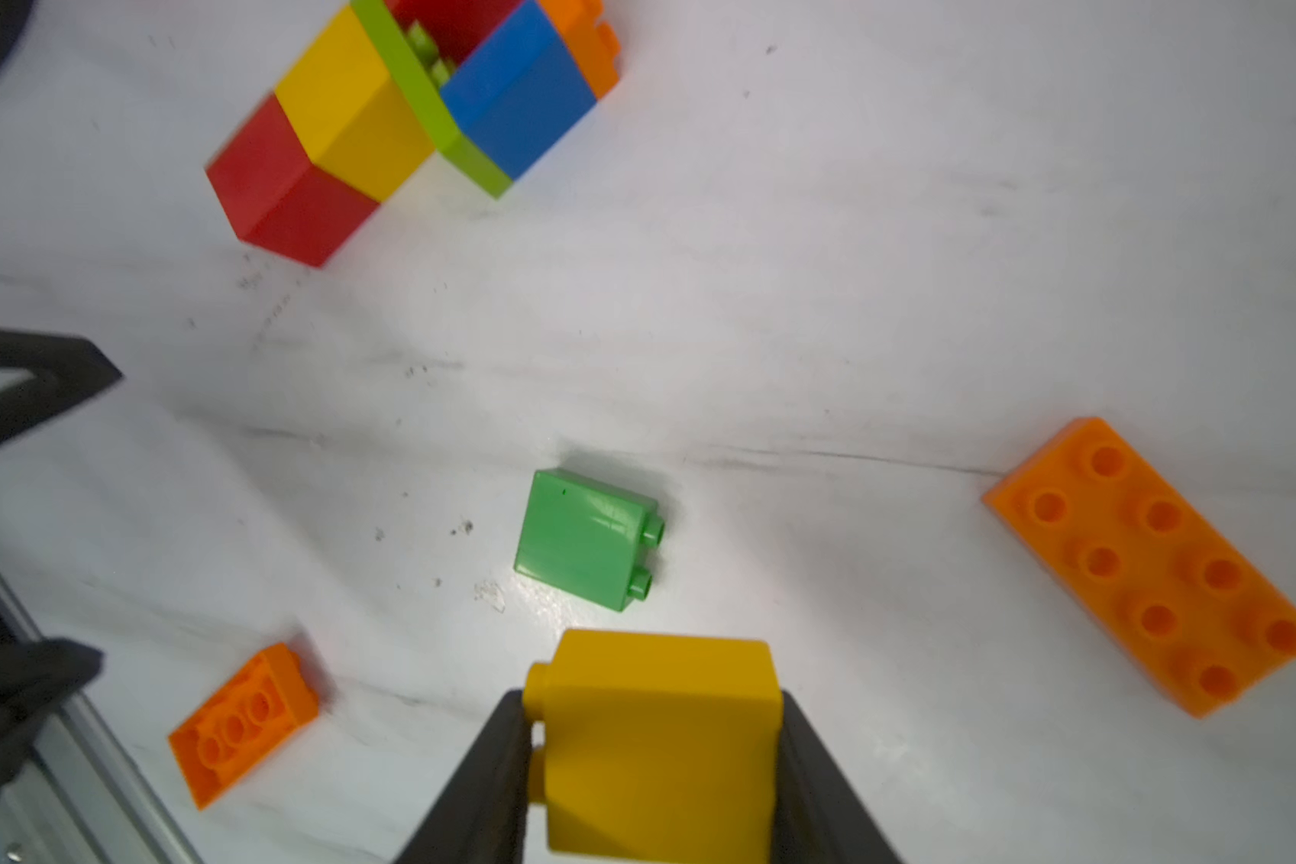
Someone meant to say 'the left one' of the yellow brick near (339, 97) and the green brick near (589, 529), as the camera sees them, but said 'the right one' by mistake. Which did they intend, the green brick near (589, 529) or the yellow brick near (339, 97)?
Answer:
the yellow brick
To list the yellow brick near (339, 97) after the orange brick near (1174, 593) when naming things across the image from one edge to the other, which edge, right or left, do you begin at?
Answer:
right
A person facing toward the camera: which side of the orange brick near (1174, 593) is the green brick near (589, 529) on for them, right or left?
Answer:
right
